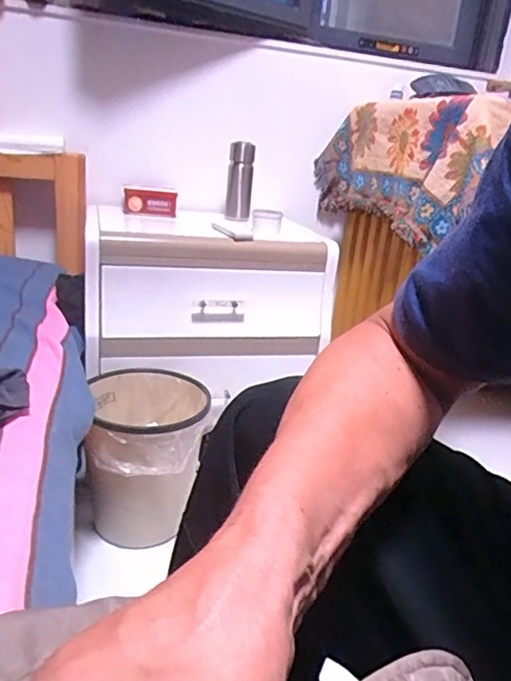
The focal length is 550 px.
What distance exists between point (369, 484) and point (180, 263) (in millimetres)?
810

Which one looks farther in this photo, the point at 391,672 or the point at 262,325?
the point at 262,325

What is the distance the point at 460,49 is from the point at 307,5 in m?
0.513

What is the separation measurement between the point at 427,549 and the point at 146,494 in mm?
613

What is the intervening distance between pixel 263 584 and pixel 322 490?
0.237ft

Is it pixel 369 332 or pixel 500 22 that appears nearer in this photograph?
pixel 369 332

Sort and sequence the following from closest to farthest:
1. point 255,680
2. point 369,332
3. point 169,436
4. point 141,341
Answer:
point 255,680, point 369,332, point 169,436, point 141,341

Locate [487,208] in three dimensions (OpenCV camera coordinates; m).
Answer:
(0.124, -0.070, 0.291)

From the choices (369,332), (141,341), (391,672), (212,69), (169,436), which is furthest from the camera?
(212,69)

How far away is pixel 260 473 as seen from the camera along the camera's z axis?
0.267 m

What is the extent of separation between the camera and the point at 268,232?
45.32 inches

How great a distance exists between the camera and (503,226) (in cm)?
27.9

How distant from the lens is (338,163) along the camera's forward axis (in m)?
1.442

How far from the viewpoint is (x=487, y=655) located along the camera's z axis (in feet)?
1.320

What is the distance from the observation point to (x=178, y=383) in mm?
1078

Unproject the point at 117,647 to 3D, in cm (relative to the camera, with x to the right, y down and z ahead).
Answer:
(-4.5, 10.0, 17.9)

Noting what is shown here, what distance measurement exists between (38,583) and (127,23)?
105.5 cm

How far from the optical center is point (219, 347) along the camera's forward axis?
1.113 metres

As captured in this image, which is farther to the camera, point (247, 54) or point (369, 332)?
point (247, 54)

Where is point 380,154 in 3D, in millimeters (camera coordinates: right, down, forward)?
(295, -437, 1283)

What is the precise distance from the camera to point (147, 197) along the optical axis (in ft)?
3.950

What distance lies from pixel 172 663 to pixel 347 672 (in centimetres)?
28.1

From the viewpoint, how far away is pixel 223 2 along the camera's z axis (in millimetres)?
1138
